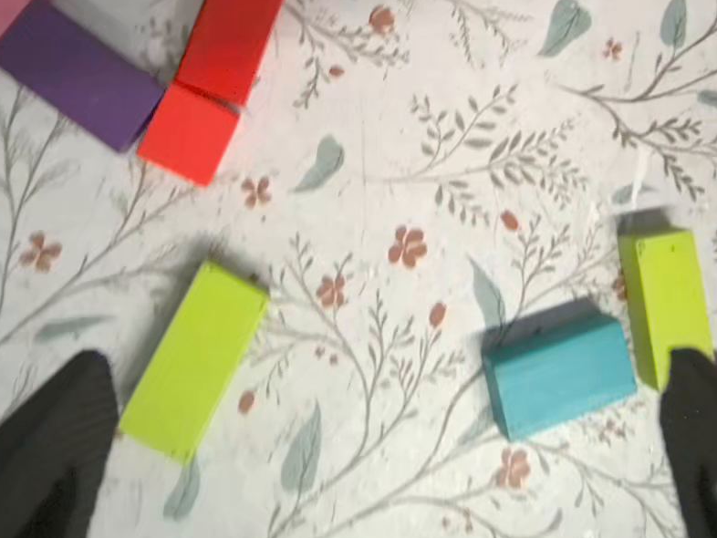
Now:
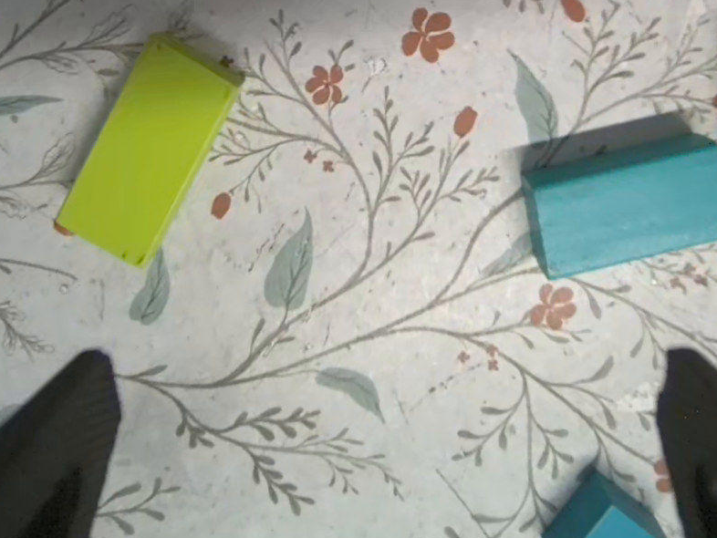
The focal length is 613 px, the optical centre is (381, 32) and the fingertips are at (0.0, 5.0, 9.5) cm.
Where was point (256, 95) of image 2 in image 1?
[277, 303]
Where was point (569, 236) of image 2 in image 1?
[522, 404]
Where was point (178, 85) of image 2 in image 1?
[222, 300]
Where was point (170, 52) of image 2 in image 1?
[215, 273]
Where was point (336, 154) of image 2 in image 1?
[340, 348]
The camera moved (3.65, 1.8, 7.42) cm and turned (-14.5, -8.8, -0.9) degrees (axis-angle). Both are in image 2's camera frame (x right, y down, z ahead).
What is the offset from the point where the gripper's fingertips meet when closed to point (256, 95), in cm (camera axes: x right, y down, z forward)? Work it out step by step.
Match in image 1: (277, 303)
Lens distortion: small
Without the rotation = (277, 303) rotated by (14.5, 8.8, 0.9) degrees = (374, 130)
Shift in x = 374 - 256 = 118 px
Pixels from centre = 374 - 381 = -7 px
Depth = (focal length · move right - pixels from centre · move ahead) / shift = (613 · 3.65 - (-7) · 7.42) / 118 = (2237.45 - (-51.94)) / 118 = 2289.39 / 118 = 19.4 cm
Right of the camera = (x - centre x) · depth / focal length = (256 - 381) · 19.4 / 613 = -4.0 cm
Down from the camera = (y - centre y) · depth / focal length = (95 - 32) · 19.4 / 613 = 2.0 cm
Offset = (right, down, depth) - fingertips = (-4.0, 2.0, 19.4) - (0.0, 5.0, 9.5) = (-4.0, -3.0, 9.9) cm
If I closed now, would that point be between the fingertips? no
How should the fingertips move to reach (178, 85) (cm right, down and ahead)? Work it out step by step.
Match in image 1: (222, 300)
Lens distortion: small
Without the rotation = (222, 300) rotated by (14.5, 8.8, 0.9) degrees = (325, 124)
Shift in x = 325 - 178 = 147 px
Pixels from centre = 325 - 381 = -56 px
Depth = (focal length · move right - pixels from centre · move ahead) / shift = (613 · 3.65 - (-56) · 7.42) / 147 = (2237.45 - (-415.52)) / 147 = 2652.97 / 147 = 18.0 cm
Right of the camera = (x - centre x) · depth / focal length = (178 - 381) · 18.0 / 613 = -6.0 cm
Down from the camera = (y - centre y) · depth / focal length = (85 - 32) · 18.0 / 613 = 1.6 cm
Offset = (right, down, depth) - fingertips = (-6.0, 1.6, 18.0) - (0.0, 5.0, 9.5) = (-6.0, -3.4, 8.5) cm
If I closed now, would that point be between the fingertips? no
